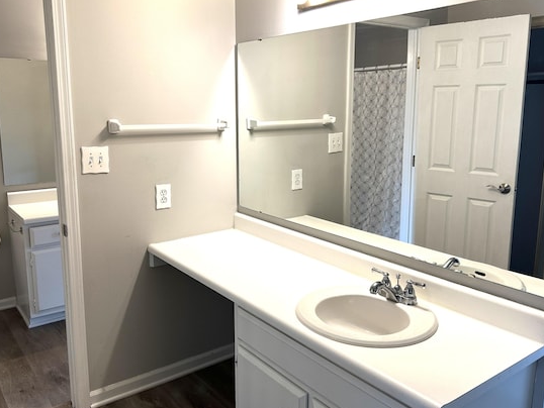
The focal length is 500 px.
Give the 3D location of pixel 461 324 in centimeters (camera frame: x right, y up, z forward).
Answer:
(57, -36, 153)

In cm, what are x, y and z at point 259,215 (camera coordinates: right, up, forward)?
(-6, -6, 251)

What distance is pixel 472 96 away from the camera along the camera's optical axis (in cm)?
157

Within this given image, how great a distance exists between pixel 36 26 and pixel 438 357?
3.15 metres

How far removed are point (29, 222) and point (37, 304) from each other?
54 centimetres

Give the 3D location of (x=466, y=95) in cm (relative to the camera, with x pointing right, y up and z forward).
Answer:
(62, 35, 159)

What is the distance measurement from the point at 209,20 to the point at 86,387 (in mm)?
1822

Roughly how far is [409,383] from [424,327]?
0.97ft

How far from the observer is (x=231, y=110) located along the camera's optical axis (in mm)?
2512

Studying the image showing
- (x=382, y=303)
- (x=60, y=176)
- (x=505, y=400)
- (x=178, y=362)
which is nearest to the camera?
(x=505, y=400)

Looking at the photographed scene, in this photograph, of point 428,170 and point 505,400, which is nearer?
point 505,400

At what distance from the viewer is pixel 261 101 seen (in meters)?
2.46

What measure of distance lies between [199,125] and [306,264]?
2.83ft

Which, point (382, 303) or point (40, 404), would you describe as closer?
point (382, 303)

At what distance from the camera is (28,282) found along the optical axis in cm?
304

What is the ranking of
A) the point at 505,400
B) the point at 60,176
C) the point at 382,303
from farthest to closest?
1. the point at 60,176
2. the point at 382,303
3. the point at 505,400

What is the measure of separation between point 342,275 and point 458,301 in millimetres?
473

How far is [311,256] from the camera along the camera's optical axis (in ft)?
7.04

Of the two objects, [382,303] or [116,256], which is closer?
[382,303]

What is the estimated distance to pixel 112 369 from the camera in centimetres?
237

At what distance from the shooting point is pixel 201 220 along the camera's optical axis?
2.51m

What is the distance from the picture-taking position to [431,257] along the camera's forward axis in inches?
68.8

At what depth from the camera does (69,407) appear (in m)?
2.33
